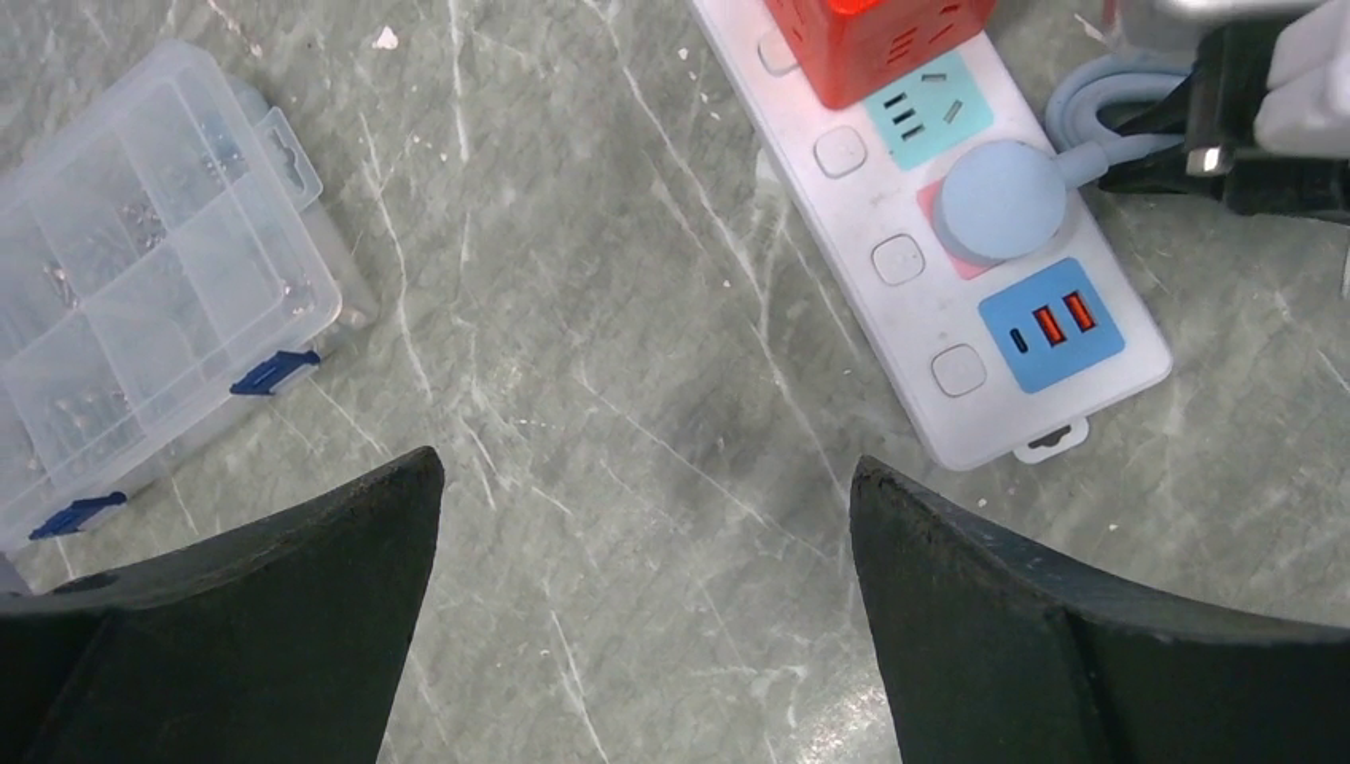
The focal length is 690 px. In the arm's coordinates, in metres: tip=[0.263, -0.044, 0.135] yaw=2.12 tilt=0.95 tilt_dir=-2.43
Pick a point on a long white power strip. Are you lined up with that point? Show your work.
Long white power strip: pixel (1019, 343)
Where the gripper would land if it went straight down: (731, 446)
Error right in the picture ~ 0.098 m
Error up in the picture ~ 0.036 m
Picture right, in the arm's axes = (cos(yaw), sin(yaw)) = (cos(2.12), sin(2.12)) = (-0.522, 0.853)
Picture up, in the arm's axes = (-sin(yaw), cos(yaw)) = (-0.853, -0.522)
Move = error right * picture right + error up * picture up = 0.098 * (-0.522, 0.853) + 0.036 * (-0.853, -0.522) = (-0.082, 0.065) m
Goal = tip + move = (0.263, -0.044) + (-0.082, 0.065) = (0.181, 0.021) m
Length of the move = sqrt((-0.082)**2 + 0.065**2) = 0.105 m
Lined up (within 0.02 m)? 0.105 >= 0.02, so no
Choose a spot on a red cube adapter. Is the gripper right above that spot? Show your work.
Red cube adapter: pixel (860, 40)
Where the gripper would land if it went straight down: (731, 446)
Error right in the picture ~ 0.048 m
Error up in the picture ~ 0.120 m
Picture right, in the arm's axes = (cos(yaw), sin(yaw)) = (cos(2.12), sin(2.12)) = (-0.522, 0.853)
Picture up, in the arm's axes = (-sin(yaw), cos(yaw)) = (-0.853, -0.522)
Move = error right * picture right + error up * picture up = 0.048 * (-0.522, 0.853) + 0.120 * (-0.853, -0.522) = (-0.127, -0.022) m
Goal = tip + move = (0.263, -0.044) + (-0.127, -0.022) = (0.136, -0.066) m
Length of the move = sqrt((-0.127)**2 + (-0.022)**2) = 0.129 m
Lined up (within 0.02 m)? 0.129 >= 0.02, so no
